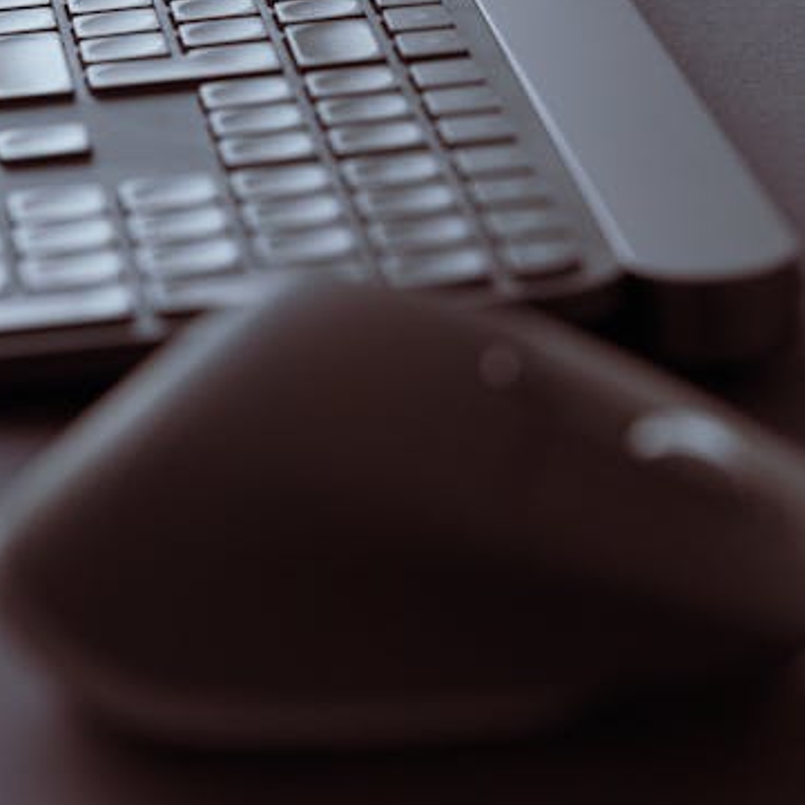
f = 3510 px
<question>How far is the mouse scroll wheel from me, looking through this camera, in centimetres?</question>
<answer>Maybe 53.2 cm.</answer>
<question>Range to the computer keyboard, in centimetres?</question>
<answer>I'd say 68.6 cm.</answer>
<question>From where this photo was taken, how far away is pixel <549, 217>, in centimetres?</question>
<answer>Maybe 62.6 cm.</answer>
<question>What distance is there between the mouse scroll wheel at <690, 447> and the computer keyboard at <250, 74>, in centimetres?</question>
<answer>Around 17.5 cm, point to point.</answer>
